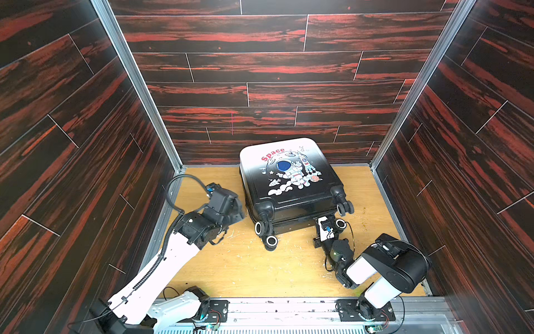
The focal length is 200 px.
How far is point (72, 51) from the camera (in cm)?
58.8
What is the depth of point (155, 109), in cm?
97.2
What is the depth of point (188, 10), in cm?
68.7
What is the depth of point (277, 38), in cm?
73.9
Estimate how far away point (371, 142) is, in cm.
114.2
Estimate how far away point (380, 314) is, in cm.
68.8
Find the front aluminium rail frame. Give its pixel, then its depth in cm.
(246, 316), 74.7 cm
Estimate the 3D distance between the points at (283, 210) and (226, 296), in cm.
39.6
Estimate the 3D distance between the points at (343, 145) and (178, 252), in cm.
102.0
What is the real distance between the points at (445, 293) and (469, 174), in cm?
45.6
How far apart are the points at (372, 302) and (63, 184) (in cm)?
95.6
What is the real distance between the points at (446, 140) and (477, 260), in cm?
41.7
